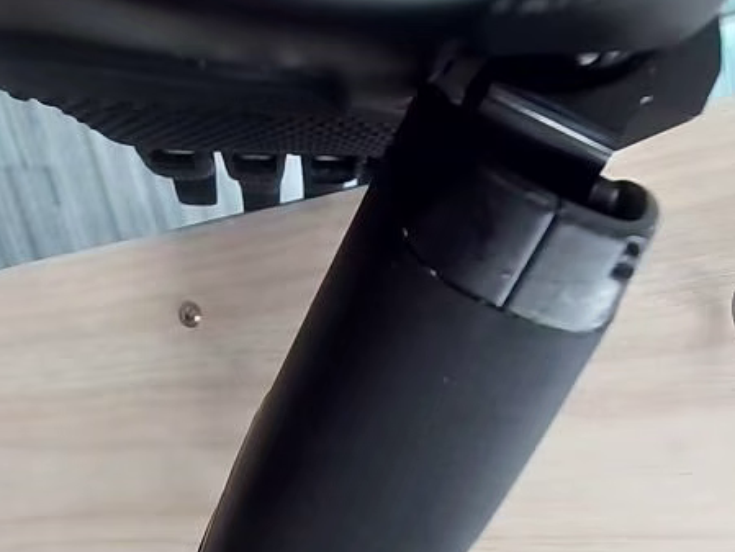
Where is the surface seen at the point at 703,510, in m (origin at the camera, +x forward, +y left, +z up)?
(0.124, -0.082, -0.058)

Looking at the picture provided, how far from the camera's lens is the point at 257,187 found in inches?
5.12

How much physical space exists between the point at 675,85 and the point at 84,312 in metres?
0.19

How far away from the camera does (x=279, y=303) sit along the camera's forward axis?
0.16m

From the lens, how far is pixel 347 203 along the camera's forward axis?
5.90 inches

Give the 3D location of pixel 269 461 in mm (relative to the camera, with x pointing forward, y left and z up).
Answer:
(54, 11, -21)

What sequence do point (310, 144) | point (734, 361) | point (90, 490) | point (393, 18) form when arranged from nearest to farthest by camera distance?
point (393, 18) < point (310, 144) < point (734, 361) < point (90, 490)

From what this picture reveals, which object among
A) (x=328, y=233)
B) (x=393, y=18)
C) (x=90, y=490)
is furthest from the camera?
(x=90, y=490)

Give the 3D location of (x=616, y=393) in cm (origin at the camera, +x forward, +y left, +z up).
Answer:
(12.9, -6.3, -3.1)

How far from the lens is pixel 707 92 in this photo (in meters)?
0.07

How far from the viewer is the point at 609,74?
0.177ft

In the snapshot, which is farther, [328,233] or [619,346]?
[328,233]

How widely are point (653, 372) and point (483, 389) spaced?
10.0 centimetres

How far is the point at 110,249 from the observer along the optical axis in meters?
0.18

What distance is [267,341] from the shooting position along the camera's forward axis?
158 mm

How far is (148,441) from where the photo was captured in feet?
0.56

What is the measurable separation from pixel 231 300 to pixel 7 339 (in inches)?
4.29

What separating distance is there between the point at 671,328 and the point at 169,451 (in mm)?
161

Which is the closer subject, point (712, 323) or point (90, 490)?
point (712, 323)

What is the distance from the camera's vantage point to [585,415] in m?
0.13

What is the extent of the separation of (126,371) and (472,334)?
165 millimetres

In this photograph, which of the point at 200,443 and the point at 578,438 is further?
the point at 200,443
